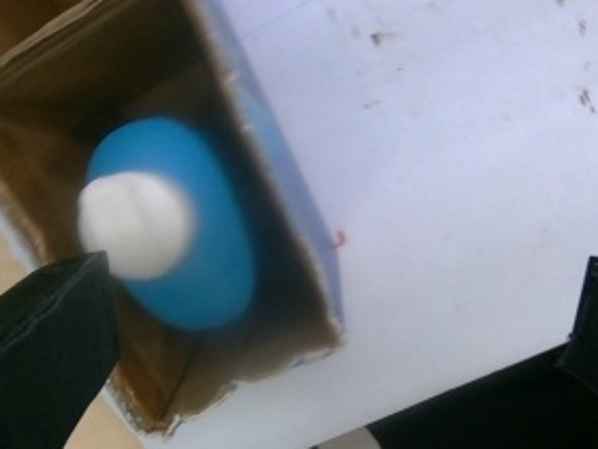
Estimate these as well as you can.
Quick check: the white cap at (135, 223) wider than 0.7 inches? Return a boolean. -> true
